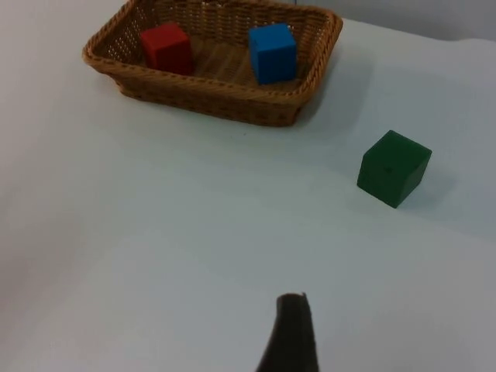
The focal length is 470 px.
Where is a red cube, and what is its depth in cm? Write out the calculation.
Location: (166, 44)
Edge pixels: (145, 56), (190, 46)
Apparent span = sqrt((190 - 145)^2 + (56 - 46)^2) = 46 px
Real span ≈ 5.9 cm
Depth = focal length * real span / apparent span = 470 * 5.9 / 46 = 60.3 cm
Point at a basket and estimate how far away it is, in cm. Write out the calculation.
Location: (222, 89)
Edge pixels: (88, 42), (325, 70)
Apparent span = sqrt((325 - 88)^2 + (70 - 42)^2) = 239 px
Real span ≈ 29.0 cm
Depth = focal length * real span / apparent span = 470 * 29.0 / 239 = 57.0 cm
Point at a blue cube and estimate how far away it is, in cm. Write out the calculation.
Location: (273, 44)
Edge pixels: (268, 26), (278, 81)
Apparent span = sqrt((278 - 268)^2 + (81 - 26)^2) = 56 px
Real span ≈ 6.8 cm
Depth = focal length * real span / apparent span = 470 * 6.8 / 56 = 57.1 cm
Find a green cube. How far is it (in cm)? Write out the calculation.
Location: (395, 163)
Edge pixels: (377, 197), (407, 138)
Apparent span = sqrt((407 - 377)^2 + (197 - 138)^2) = 66 px
Real span ≈ 6.6 cm
Depth = focal length * real span / apparent span = 470 * 6.6 / 66 = 47.0 cm
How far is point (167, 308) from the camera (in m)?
0.420
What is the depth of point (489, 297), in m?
0.418
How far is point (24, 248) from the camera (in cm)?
46.5
